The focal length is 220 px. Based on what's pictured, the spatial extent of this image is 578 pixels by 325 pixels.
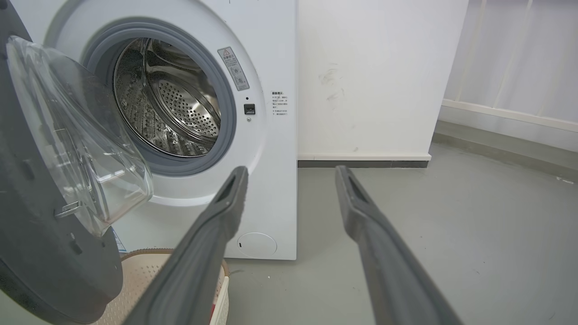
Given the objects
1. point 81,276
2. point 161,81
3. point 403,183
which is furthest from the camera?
point 403,183

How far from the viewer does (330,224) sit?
0.833 metres

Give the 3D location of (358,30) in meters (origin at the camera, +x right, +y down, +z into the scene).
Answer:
(0.282, -0.522, 0.873)

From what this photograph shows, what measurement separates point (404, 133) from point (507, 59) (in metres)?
0.813

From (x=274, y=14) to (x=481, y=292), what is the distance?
0.852m

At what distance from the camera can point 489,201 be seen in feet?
2.977

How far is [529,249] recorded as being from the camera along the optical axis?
2.280ft

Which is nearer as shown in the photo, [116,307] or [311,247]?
[116,307]

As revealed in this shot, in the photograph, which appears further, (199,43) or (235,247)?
(235,247)

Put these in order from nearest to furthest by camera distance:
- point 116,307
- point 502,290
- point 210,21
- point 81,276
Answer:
point 81,276 → point 210,21 → point 116,307 → point 502,290

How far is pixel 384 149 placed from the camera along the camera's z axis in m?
1.112

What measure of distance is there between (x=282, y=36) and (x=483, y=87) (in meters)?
1.531

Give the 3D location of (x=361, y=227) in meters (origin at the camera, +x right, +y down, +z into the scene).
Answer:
(0.029, 0.025, 0.085)

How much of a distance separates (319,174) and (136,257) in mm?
813

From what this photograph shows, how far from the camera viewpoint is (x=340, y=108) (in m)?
1.028

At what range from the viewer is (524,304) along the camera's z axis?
548 millimetres

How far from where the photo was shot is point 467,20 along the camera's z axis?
3.838 ft

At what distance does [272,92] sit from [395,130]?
840 mm

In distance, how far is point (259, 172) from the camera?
517mm

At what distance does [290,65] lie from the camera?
1.320 feet

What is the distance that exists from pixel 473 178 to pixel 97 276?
1.385 m

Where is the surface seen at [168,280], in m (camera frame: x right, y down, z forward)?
(-0.033, 0.033, 0.062)

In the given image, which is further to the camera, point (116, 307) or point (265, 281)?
point (265, 281)
